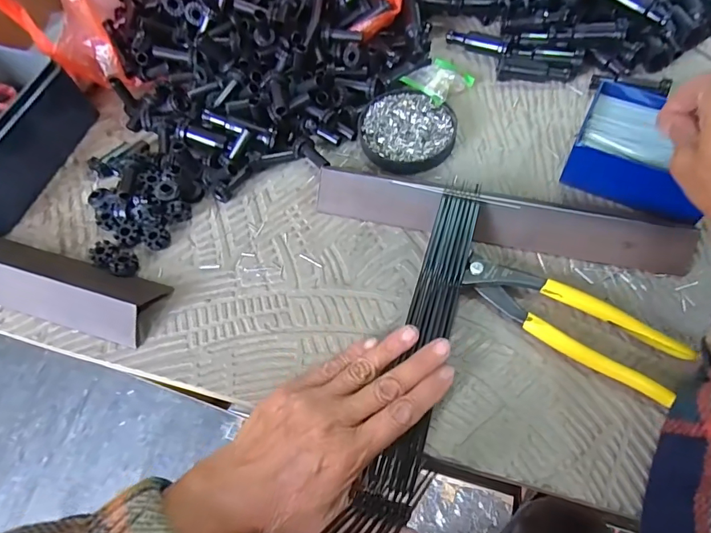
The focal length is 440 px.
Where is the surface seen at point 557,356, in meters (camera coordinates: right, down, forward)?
(0.139, 0.061, 0.288)

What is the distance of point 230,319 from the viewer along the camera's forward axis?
1.102ft

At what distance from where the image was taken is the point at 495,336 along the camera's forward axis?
0.989 feet

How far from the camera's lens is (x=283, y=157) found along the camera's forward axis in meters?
0.396

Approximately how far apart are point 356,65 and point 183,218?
20.3 centimetres

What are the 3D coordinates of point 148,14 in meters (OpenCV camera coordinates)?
(-0.186, -0.230, 0.433)

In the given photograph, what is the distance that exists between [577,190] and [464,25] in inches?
9.42

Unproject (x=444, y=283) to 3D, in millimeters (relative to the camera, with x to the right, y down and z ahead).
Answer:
(64, 12, 309)

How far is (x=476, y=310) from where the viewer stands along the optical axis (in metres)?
0.312

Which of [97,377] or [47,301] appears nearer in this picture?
[47,301]

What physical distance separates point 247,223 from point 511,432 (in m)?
0.256

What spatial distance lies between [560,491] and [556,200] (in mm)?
216

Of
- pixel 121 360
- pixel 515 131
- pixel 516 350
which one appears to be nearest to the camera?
pixel 516 350

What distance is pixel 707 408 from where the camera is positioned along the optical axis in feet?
0.698

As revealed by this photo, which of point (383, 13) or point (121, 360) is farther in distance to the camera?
point (383, 13)

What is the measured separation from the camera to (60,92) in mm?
455

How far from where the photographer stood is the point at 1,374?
1.308 meters

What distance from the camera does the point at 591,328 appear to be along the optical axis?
0.969 ft

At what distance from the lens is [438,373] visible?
27.8cm

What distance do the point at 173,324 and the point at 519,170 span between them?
301 millimetres

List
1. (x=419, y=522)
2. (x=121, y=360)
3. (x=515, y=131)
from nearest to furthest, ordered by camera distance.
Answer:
(x=121, y=360) → (x=515, y=131) → (x=419, y=522)

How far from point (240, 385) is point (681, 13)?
0.531 m
